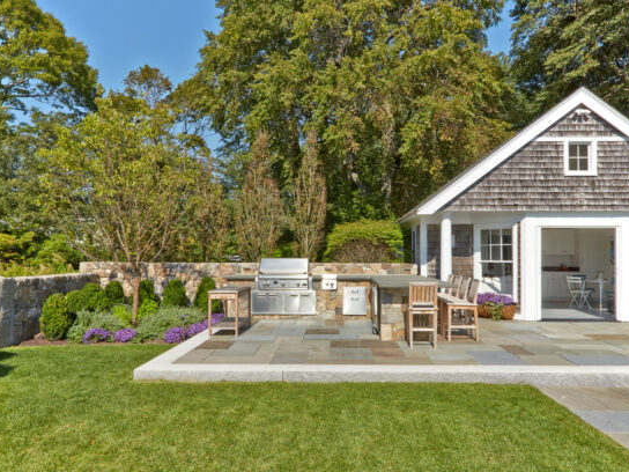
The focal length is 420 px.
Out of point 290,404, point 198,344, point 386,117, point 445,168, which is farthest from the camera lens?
point 445,168

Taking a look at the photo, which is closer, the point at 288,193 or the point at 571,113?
the point at 571,113

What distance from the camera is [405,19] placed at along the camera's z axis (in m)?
17.6

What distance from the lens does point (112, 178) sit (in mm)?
9273

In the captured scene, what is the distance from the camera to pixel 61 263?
13.6 m

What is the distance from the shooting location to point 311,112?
1931 cm

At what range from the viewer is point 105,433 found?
13.7ft

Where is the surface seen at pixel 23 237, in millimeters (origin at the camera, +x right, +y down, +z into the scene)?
(-11372, 67, 17046)

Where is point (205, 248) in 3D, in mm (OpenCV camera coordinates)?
(-3551, 395, 13983)

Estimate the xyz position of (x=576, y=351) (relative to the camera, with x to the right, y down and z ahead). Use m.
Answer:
(4.29, 1.88, 6.81)

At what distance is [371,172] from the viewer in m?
21.5

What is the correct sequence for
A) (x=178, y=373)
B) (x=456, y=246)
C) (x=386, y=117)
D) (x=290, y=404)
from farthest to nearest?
1. (x=386, y=117)
2. (x=456, y=246)
3. (x=178, y=373)
4. (x=290, y=404)

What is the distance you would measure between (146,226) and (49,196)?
2.29m

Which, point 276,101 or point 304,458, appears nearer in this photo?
point 304,458

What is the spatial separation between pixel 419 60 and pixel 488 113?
7.13 m

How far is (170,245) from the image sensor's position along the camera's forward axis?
1322cm

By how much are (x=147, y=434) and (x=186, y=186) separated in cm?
803

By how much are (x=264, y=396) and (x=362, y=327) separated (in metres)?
4.45

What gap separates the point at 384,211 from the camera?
751 inches

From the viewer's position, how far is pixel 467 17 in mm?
16874

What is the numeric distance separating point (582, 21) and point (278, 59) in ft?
44.3

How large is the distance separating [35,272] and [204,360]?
27.8 ft

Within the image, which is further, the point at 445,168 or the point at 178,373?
the point at 445,168
